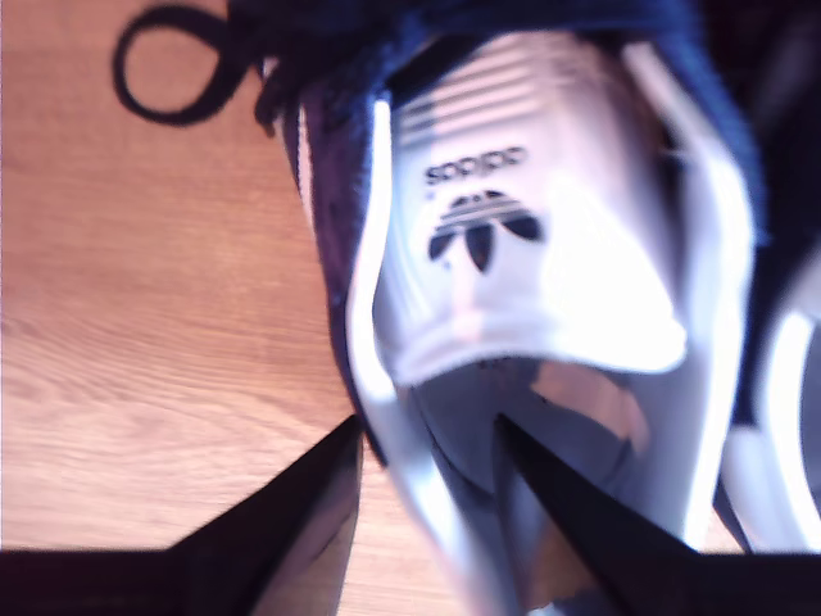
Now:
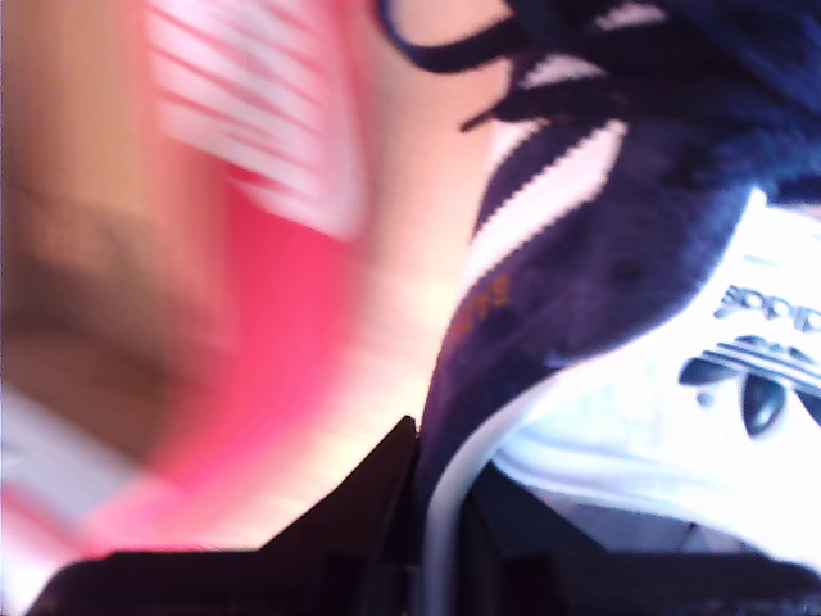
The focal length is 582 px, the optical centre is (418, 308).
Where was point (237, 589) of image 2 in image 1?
on the gripper
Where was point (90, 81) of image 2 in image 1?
out of view
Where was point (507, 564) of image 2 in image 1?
on the gripper
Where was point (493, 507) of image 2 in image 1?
on the gripper
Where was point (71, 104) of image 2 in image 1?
out of view
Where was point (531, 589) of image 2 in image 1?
on the gripper
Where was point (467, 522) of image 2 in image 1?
on the gripper
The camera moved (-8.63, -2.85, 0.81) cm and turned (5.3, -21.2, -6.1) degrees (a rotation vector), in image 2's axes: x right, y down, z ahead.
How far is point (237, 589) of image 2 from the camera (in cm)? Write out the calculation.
Same point in image 1: it moves with the camera, so can't triangulate
Depth: about 5.3 cm
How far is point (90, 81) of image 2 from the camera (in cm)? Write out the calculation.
Same point in image 1: out of view, so can't triangulate
Depth: about 26.9 cm
